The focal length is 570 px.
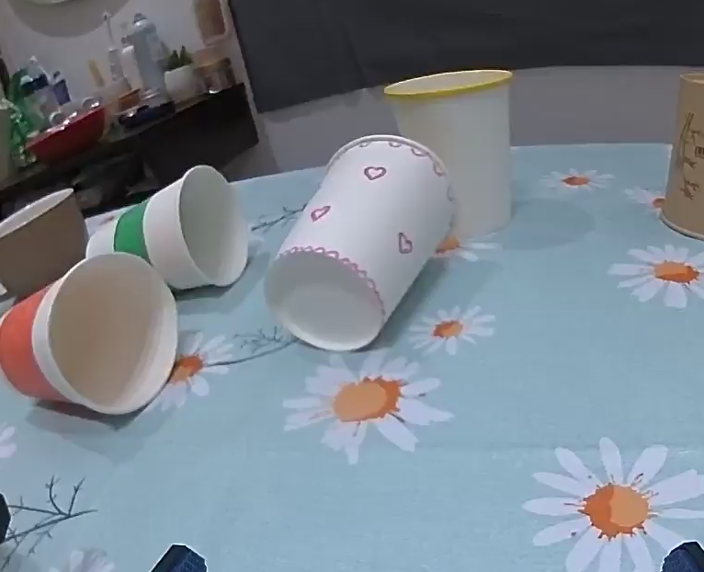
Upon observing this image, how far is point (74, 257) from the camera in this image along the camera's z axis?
18.06 inches

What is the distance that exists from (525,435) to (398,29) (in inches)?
36.58

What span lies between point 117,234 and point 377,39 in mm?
785

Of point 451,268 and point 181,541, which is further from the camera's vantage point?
point 451,268

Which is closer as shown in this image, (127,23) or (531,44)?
(531,44)

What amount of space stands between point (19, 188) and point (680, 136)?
45.54 inches

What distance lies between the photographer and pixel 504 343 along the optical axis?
0.740ft

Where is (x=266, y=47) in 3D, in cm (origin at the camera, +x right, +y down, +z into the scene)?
(-17.9, -47.8, 105.0)

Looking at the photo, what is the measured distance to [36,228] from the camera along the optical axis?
421 millimetres

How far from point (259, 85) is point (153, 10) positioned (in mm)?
309

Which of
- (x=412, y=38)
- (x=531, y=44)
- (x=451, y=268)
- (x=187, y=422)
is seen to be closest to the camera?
(x=187, y=422)

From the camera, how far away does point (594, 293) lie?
244 millimetres

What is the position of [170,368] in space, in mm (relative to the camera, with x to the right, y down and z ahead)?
(-90, 38, 267)

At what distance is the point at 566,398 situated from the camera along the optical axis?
0.614 ft

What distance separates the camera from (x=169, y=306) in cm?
27.4

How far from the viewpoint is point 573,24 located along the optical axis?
838 millimetres

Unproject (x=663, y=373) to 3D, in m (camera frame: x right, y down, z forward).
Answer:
(0.115, 0.029, 0.186)

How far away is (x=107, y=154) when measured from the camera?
93.3 centimetres

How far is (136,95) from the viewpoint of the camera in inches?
43.49

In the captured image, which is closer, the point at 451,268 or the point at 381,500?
the point at 381,500

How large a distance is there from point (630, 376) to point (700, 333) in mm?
44

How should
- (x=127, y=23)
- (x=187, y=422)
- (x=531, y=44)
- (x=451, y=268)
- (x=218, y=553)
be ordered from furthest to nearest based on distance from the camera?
(x=127, y=23) → (x=531, y=44) → (x=451, y=268) → (x=187, y=422) → (x=218, y=553)

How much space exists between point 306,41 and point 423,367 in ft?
3.11
